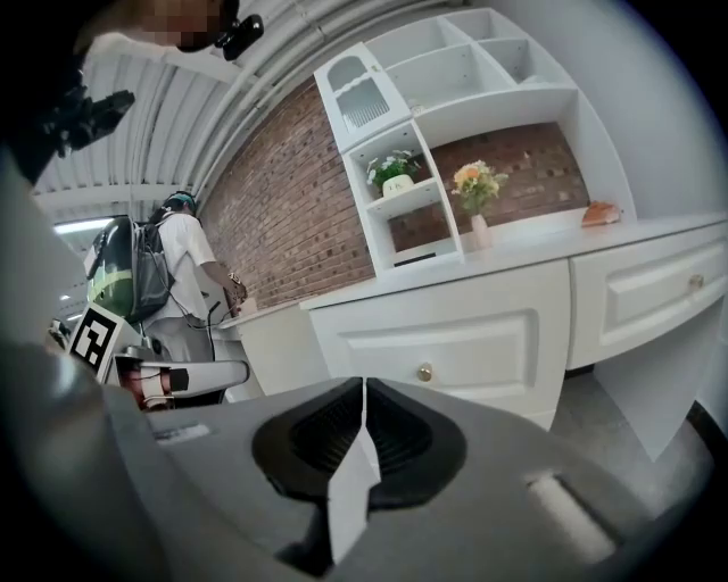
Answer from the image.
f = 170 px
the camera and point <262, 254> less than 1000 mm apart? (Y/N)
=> N
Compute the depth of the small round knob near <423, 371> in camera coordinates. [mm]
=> Maybe 219 mm.
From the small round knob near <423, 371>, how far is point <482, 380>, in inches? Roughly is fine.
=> Straight line: 3 in.
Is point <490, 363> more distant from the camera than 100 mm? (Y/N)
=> Y
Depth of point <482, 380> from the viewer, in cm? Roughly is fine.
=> Around 19 cm.
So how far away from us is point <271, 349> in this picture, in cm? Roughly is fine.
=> The depth is 77 cm.
